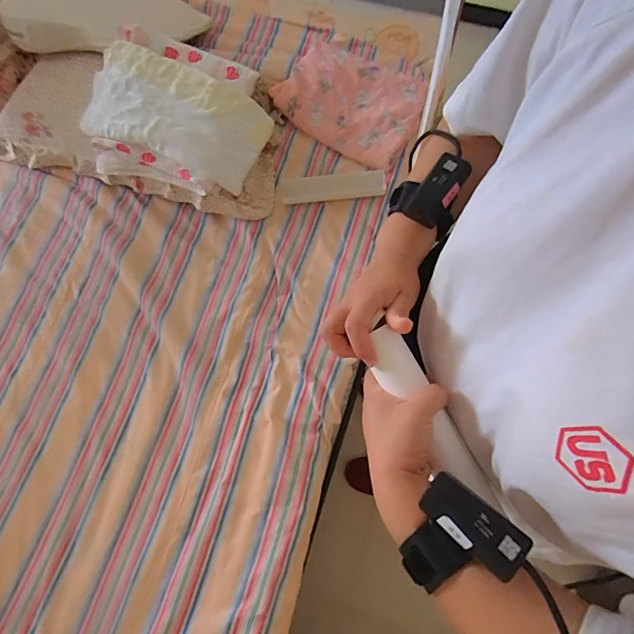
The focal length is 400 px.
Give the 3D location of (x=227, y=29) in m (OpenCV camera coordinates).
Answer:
(-0.260, -0.833, 1.174)

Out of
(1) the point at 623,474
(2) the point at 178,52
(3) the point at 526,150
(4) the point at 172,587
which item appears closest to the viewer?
(1) the point at 623,474

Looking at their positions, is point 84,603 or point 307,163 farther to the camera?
point 307,163

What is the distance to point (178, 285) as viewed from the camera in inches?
38.04

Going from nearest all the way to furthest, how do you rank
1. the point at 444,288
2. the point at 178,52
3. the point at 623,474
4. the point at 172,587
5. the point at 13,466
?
1. the point at 623,474
2. the point at 444,288
3. the point at 172,587
4. the point at 13,466
5. the point at 178,52

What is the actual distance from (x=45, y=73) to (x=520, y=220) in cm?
120.9

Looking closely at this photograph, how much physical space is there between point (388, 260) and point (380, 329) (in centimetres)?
8.0

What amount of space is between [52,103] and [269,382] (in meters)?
0.862

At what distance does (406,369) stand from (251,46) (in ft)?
3.793

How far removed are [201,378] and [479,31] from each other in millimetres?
1871

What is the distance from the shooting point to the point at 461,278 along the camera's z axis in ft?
1.097

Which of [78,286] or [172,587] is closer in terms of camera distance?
[172,587]

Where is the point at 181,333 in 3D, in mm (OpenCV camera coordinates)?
(-316, 39, 942)

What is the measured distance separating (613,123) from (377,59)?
1101mm

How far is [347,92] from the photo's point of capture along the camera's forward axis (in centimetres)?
105.3

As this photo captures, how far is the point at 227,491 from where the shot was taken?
81.0cm

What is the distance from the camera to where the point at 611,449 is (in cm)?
20.9

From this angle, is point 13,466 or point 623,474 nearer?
point 623,474

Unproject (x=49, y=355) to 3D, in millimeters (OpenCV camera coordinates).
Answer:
(-607, 87, 920)

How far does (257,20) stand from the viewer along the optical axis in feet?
3.906

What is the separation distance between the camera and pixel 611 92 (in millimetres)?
219

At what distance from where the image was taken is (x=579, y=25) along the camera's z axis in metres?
0.240

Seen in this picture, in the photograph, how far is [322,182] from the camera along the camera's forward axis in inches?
38.98
